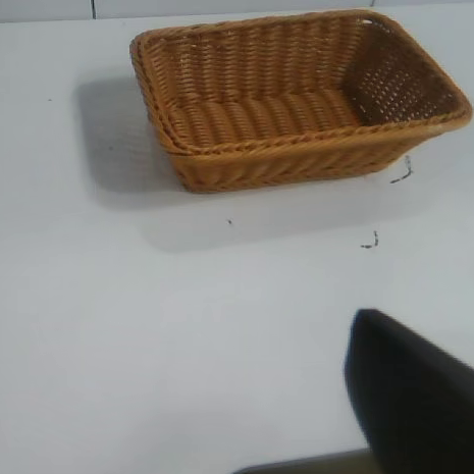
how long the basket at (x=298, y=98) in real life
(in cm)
It measures roughly 25.8 centimetres.
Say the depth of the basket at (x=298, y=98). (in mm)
The basket at (x=298, y=98) sits about 540 millimetres away.
